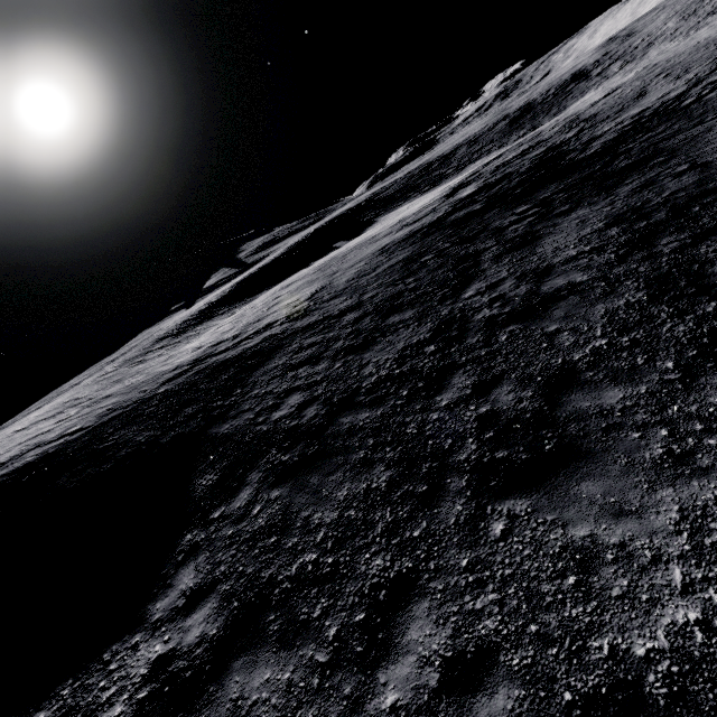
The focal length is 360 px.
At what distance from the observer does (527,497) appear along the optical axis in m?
4.54

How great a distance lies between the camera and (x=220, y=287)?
4503 centimetres

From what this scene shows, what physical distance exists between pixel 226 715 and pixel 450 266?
11.5 m

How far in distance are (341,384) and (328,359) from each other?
1.65m

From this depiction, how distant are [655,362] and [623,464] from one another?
1974 millimetres

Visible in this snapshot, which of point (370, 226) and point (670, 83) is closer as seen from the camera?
point (670, 83)

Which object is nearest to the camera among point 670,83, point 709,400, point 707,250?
point 709,400

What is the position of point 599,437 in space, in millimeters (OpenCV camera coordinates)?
(3207, 1049, 4762)

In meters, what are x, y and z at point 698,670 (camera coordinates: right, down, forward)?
(2.70, 2.48, 2.85)

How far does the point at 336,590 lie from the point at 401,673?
4.09ft

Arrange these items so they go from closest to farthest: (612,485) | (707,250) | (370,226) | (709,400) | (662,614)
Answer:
(662,614) < (612,485) < (709,400) < (707,250) < (370,226)

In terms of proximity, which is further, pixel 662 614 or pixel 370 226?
pixel 370 226

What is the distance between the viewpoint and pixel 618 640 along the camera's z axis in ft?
10.4

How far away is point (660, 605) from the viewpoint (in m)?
3.24

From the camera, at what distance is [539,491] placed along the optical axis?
454cm

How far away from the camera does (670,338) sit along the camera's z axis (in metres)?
5.57

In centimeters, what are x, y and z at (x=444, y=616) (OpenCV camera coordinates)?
(93, 281, 390)

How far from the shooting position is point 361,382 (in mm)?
8289

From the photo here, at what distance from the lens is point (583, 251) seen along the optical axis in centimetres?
895

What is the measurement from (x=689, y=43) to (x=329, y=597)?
36.2 m

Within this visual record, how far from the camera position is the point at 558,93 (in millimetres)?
40688

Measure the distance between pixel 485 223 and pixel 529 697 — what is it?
13.9 meters

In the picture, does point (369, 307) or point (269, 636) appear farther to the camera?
point (369, 307)
